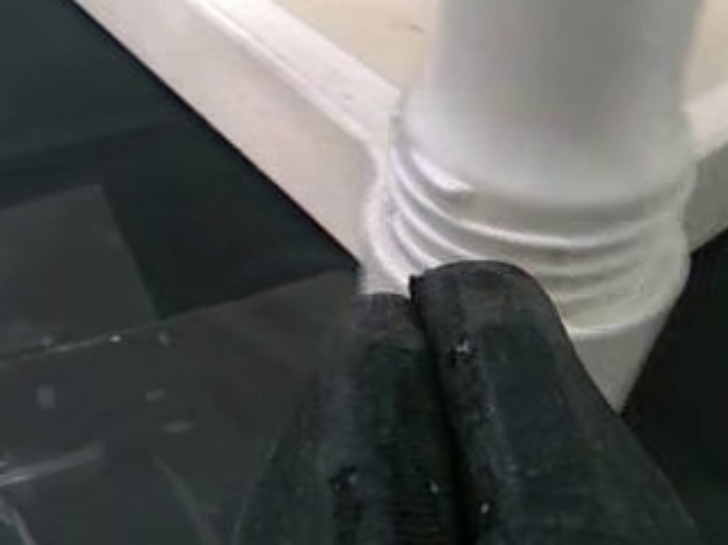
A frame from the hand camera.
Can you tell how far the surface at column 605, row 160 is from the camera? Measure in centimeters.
Around 12.3 centimeters.

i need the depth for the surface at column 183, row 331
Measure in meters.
It's 0.184 meters away.

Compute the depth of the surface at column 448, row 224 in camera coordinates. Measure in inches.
The surface at column 448, row 224 sits about 5.0 inches away.

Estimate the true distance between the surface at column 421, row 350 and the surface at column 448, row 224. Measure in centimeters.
I get 5.1 centimeters.

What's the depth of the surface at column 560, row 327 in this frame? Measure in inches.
The surface at column 560, row 327 sits about 3.2 inches away.

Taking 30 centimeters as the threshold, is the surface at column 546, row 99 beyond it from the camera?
No.

